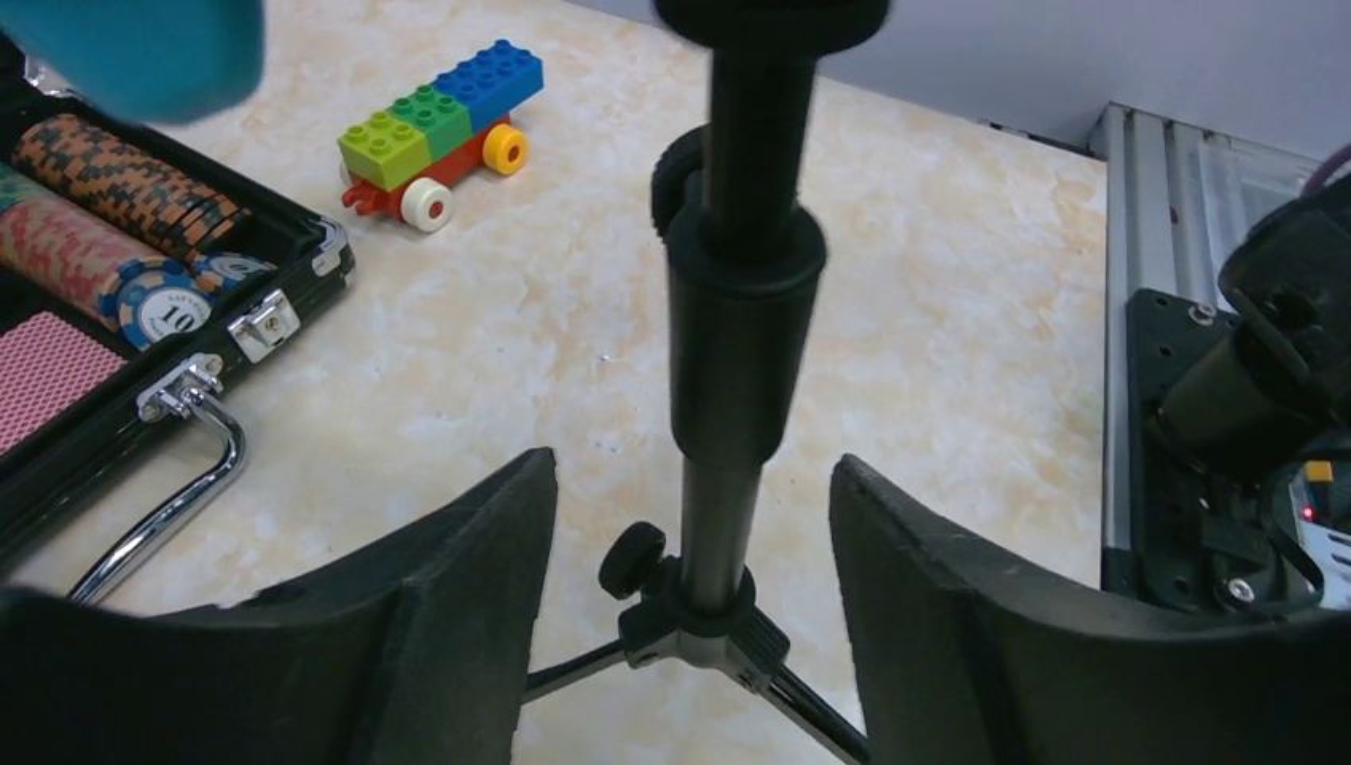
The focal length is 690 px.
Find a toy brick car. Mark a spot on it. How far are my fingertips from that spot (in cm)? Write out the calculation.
Where the fingertips would meet: at (686, 472), depth ≈ 14.9 cm
Toy brick car: at (443, 131), depth ≈ 37.3 cm
Forward = object depth - fingertip depth = 37.3 - 14.9 = 22.4 cm
Right of the fingertips ≈ -13.2 cm
Down from the fingertips ≈ -15.6 cm
Straight-line distance = √(forward² + right² + down²) = √(22.4² + (-13.2)² + (-15.6)²) = 30.3 cm
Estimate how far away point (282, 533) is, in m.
0.279
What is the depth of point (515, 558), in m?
0.115
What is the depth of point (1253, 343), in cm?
29.1
